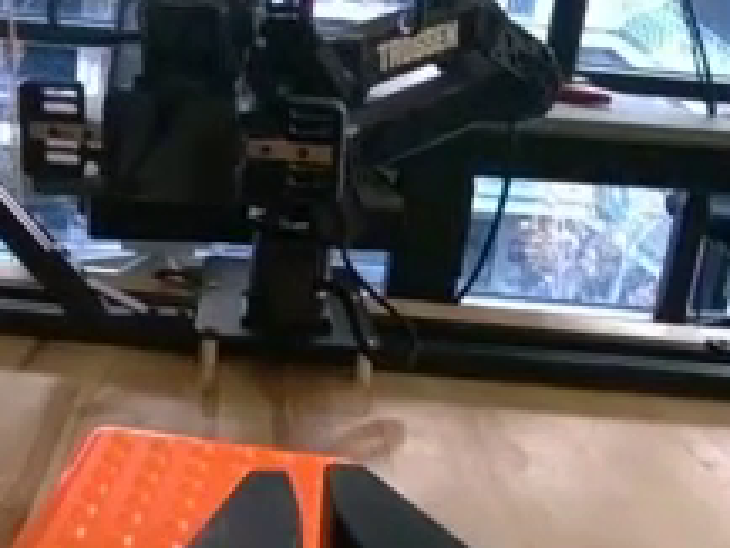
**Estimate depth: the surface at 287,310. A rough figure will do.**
about 74 centimeters

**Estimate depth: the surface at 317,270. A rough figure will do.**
about 74 centimeters

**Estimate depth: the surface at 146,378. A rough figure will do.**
about 68 centimeters

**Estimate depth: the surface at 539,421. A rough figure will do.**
about 71 centimeters

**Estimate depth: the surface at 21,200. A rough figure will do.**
about 75 centimeters

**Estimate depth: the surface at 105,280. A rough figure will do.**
about 78 centimeters

